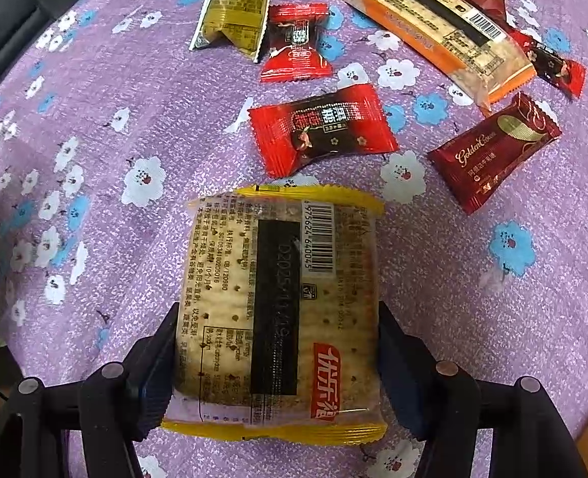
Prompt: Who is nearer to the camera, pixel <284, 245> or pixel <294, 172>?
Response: pixel <284, 245>

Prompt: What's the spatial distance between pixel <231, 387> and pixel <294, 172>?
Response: approx. 3.7 inches

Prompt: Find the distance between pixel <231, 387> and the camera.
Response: approx. 3.2 inches

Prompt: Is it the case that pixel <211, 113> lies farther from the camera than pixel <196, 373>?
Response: yes

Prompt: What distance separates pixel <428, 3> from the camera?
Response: approx. 5.2 inches

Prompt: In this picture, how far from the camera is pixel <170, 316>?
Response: approx. 3.8 inches

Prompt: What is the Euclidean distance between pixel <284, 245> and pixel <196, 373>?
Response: approx. 1.9 inches

